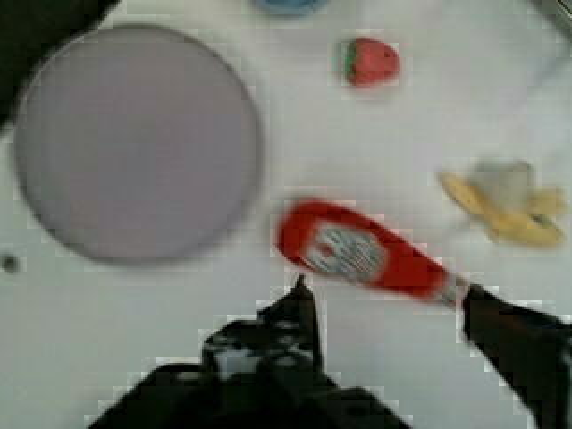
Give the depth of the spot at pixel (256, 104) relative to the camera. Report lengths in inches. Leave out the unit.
22.3
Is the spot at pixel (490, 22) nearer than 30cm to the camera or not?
no
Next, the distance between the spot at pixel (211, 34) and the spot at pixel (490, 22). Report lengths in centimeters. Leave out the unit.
29.4
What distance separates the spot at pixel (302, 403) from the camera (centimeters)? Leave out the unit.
8.9
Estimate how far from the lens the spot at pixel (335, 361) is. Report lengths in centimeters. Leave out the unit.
56.1
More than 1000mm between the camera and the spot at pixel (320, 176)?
no
